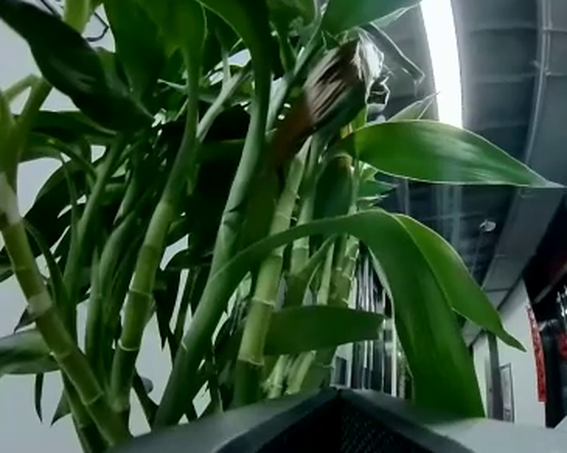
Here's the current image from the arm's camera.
> Work out whether point [244, 239] or point [448, 190] is the more distant one.
Point [448, 190].
> How much distance lies between point [445, 131] and point [236, 211], point to point? Use millimeters. Roughly is fine.
192 mm.
> Estimate the true distance between point [522, 120] and point [448, 190]. Use millimeters. Roughly is fine.
1059 mm.
> Compute the depth of point [445, 131] in camera coordinates. Use millimeters. Roughly is fine.
181 mm.
> How far off is point [236, 211] from whoever took this picture? Use millimeters. Roughly is fine.
144 mm.
> Of point [522, 120] and point [427, 132], which one is farther from the camera?
Point [522, 120].
